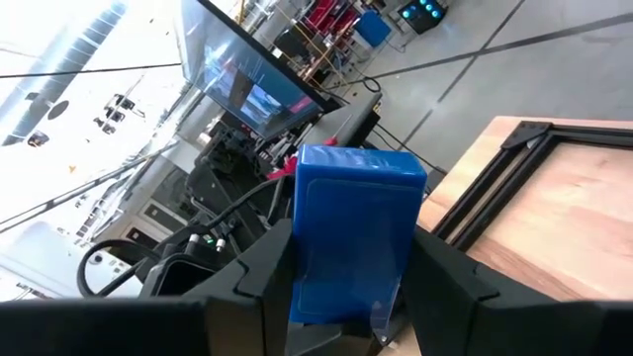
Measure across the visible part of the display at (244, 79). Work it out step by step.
Real size ≈ 40.3 cm
Edge pixels: (177, 23), (297, 124)
Apparent size = √((297 - 177)² + (124 - 23)²) = 157 px
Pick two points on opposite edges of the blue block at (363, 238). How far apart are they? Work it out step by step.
Real size ≈ 3.3 cm
Edge pixels: (293, 233), (410, 242)
Apparent size = √((410 - 293)² + (242 - 233)²) = 117 px
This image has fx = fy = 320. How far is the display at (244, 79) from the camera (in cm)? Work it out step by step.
Depth = focal length · real size / apparent size = 320 · 40.3 / 157 = 82.1 cm
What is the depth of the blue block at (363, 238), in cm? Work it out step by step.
Depth = focal length · real size / apparent size = 320 · 3.3 / 117 = 9.0 cm
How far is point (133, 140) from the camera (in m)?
4.089
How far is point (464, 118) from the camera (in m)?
2.563
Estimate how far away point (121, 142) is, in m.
4.037
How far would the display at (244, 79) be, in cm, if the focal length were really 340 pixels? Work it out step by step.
Depth = focal length · real size / apparent size = 340 · 40.3 / 157 = 87.3 cm
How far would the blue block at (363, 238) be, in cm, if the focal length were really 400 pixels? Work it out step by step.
Depth = focal length · real size / apparent size = 400 · 3.3 / 117 = 11.3 cm
